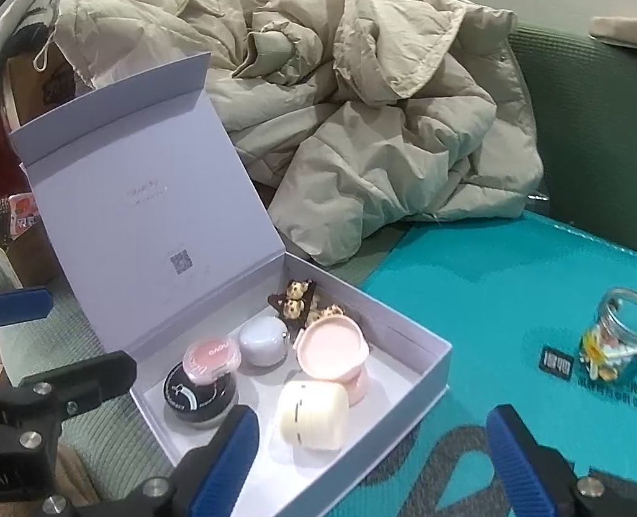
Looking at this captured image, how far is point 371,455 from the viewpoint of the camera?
25.2 centimetres

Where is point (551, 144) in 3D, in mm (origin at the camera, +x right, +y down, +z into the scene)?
(365, -198, 517)

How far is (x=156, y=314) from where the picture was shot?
1.136 feet

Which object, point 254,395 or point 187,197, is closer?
point 254,395

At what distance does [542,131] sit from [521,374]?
411mm

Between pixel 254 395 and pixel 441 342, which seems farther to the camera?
pixel 254 395

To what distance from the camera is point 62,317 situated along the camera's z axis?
463mm

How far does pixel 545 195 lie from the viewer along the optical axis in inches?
22.15

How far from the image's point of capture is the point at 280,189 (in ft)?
1.599

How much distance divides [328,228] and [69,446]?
388 mm

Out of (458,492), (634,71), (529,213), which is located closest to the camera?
(458,492)

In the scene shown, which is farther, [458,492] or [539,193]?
[539,193]

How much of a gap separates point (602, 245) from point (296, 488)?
0.553 m

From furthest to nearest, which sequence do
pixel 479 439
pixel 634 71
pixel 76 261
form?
pixel 634 71 → pixel 76 261 → pixel 479 439

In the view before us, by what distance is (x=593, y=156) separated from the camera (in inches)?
18.88

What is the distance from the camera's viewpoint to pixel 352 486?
0.252 m

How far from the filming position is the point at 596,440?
0.248 metres

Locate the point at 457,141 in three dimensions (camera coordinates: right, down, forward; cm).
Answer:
(17.2, -15.5, 45.4)

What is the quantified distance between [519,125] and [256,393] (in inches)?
21.13

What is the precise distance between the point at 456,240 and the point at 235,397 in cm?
35.7

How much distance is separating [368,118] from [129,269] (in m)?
0.330

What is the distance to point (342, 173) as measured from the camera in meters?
0.455

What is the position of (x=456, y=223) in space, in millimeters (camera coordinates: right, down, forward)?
(204, -56, 546)
